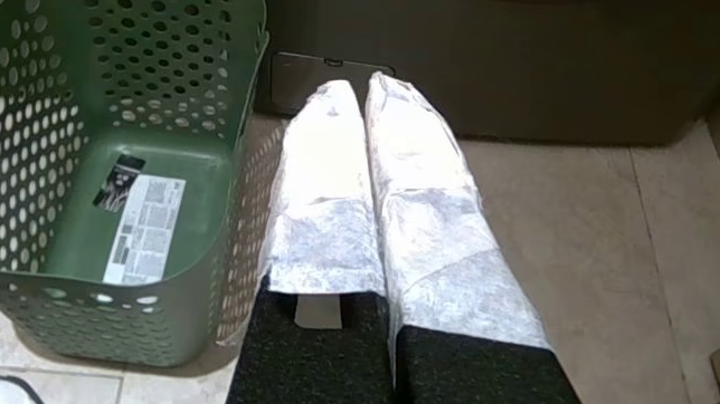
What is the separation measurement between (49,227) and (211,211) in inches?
7.98

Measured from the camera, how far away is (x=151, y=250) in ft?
2.981

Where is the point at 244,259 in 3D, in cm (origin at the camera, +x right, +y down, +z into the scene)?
(-14.6, 6.9, 91.7)

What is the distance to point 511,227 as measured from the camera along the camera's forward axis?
39.50 inches

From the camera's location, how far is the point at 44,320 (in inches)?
26.52

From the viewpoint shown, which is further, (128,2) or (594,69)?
(594,69)

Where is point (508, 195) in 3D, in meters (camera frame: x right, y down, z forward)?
(0.204, -0.013, 1.026)

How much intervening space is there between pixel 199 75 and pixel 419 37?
0.279 m

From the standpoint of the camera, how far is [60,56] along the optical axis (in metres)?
0.832

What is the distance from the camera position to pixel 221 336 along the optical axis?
0.861 metres

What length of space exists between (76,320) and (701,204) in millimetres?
849

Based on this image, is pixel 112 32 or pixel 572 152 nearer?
pixel 112 32

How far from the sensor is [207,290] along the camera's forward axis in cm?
66.8

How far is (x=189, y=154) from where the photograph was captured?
0.982m

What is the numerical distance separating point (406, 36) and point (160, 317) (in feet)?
1.466

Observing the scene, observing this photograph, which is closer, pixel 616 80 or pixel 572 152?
pixel 616 80

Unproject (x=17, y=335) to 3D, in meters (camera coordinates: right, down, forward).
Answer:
(-0.398, 0.155, 0.832)

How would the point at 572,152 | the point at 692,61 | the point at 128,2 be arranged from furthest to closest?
1. the point at 572,152
2. the point at 692,61
3. the point at 128,2

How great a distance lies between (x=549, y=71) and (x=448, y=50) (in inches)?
5.32

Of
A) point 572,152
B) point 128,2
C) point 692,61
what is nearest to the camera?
point 128,2

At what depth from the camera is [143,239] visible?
91.6cm

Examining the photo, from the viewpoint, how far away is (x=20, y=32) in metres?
0.738

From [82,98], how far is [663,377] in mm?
800
